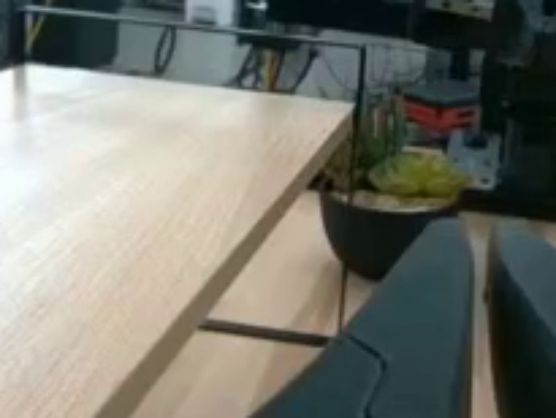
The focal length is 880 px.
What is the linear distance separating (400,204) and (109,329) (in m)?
0.425

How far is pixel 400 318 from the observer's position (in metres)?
0.078

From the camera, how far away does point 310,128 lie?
1.361ft

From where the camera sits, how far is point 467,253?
3.75 inches

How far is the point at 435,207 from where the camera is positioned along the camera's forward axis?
0.624 m

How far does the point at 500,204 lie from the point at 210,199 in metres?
0.454

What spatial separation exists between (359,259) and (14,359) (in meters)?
0.423

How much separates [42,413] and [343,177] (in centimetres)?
45.0

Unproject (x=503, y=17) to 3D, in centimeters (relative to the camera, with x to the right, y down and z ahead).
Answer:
(14.8, -12.5, 55.4)

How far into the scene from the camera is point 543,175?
72.5 cm

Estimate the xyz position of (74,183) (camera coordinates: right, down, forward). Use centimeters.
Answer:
(-7.2, -1.0, 33.2)

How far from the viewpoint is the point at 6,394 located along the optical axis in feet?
0.676

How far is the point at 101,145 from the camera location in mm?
377

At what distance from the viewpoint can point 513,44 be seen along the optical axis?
0.556 meters

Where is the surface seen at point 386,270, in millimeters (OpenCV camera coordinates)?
(78, 42, 624)

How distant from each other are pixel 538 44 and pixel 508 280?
1.586 ft

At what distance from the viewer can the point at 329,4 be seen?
1.134m
